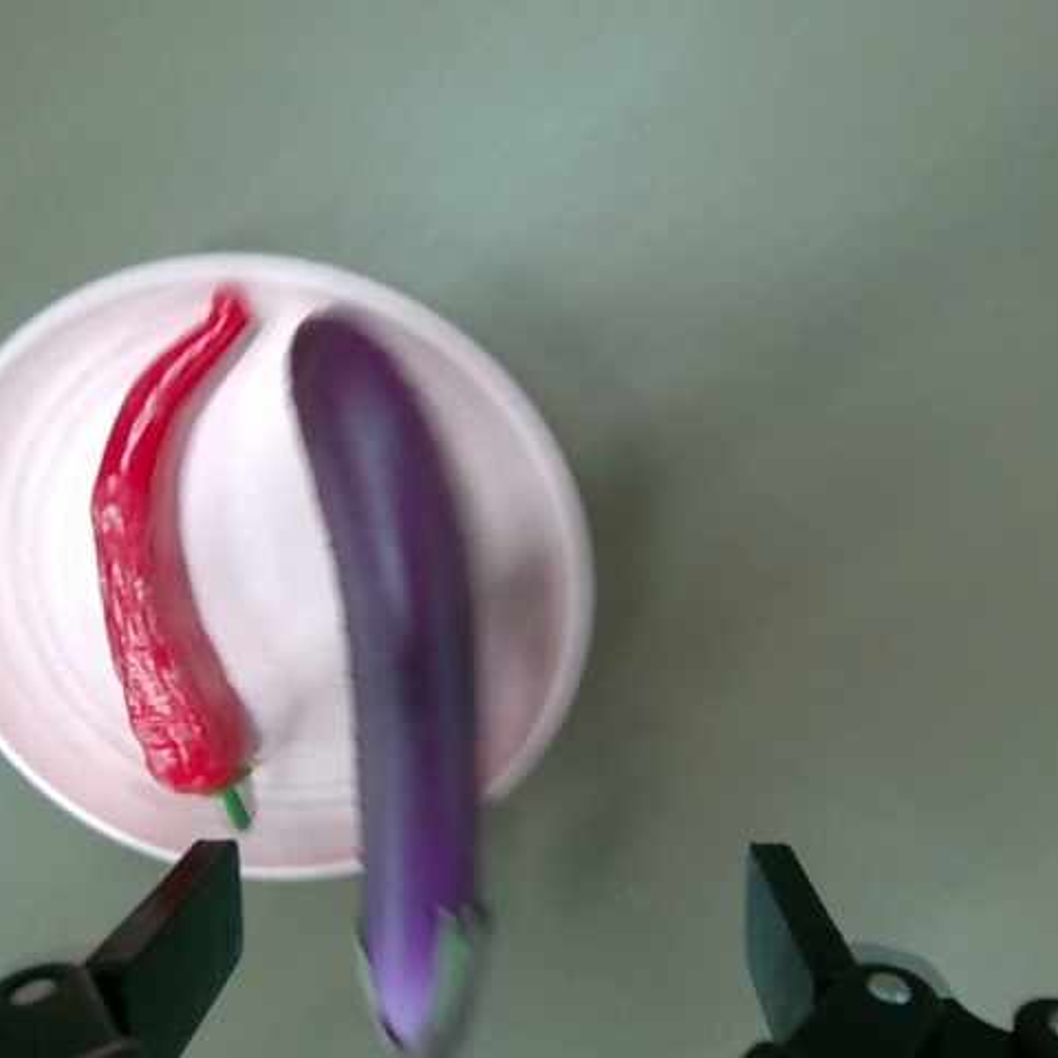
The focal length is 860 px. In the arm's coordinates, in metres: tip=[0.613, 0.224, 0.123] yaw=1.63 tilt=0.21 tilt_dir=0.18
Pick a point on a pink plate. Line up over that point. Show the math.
Pink plate: at (5, 466)
Going straight down, the gripper lands at: (509, 624)
Error right in the image ~ -0.153 m
Error up in the image ~ 0.056 m
Image right, in the arm's axes = (cos(yaw), sin(yaw)) = (cos(1.63), sin(1.63)) = (-0.059, 0.998)
Image up, in the arm's axes = (-sin(yaw), cos(yaw)) = (-0.998, -0.059)
Move = error right * image right + error up * image up = -0.153 * (-0.059, 0.998) + 0.056 * (-0.998, -0.059) = (-0.047, -0.156) m
New position = tip + move = (0.613, 0.224) + (-0.047, -0.156) = (0.566, 0.068) m
Length of the move = sqrt((-0.047)**2 + (-0.156)**2) = 0.163 m
Lined up to begin with (within 0.02 m)? 0.163 >= 0.02, so no
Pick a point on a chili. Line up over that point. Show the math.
Chili: at (148, 574)
Going straight down, the gripper lands at: (509, 624)
Error right in the image ~ -0.109 m
Error up in the image ~ 0.024 m
Image right, in the arm's axes = (cos(yaw), sin(yaw)) = (cos(1.63), sin(1.63)) = (-0.059, 0.998)
Image up, in the arm's axes = (-sin(yaw), cos(yaw)) = (-0.998, -0.059)
Move = error right * image right + error up * image up = -0.109 * (-0.059, 0.998) + 0.024 * (-0.998, -0.059) = (-0.018, -0.110) m
New position = tip + move = (0.613, 0.224) + (-0.018, -0.110) = (0.595, 0.114) m
Length of the move = sqrt((-0.018)**2 + (-0.110)**2) = 0.111 m
Lined up to begin with (within 0.02 m)? 0.111 >= 0.02, so no
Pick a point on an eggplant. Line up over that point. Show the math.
Eggplant: at (395, 642)
Going straight down, the gripper lands at: (509, 624)
Error right in the image ~ -0.030 m
Error up in the image ~ 0.011 m (as if seen from straight overhead; perspective puts the point's pixel below the landing spot)
Image right, in the arm's axes = (cos(yaw), sin(yaw)) = (cos(1.63), sin(1.63)) = (-0.059, 0.998)
Image up, in the arm's axes = (-sin(yaw), cos(yaw)) = (-0.998, -0.059)
Move = error right * image right + error up * image up = -0.030 * (-0.059, 0.998) + 0.011 * (-0.998, -0.059) = (-0.009, -0.031) m
New position = tip + move = (0.613, 0.224) + (-0.009, -0.031) = (0.604, 0.193) m
Length of the move = sqrt((-0.009)**2 + (-0.031)**2) = 0.032 m
Lined up to begin with (within 0.02 m)? 0.032 >= 0.02, so no
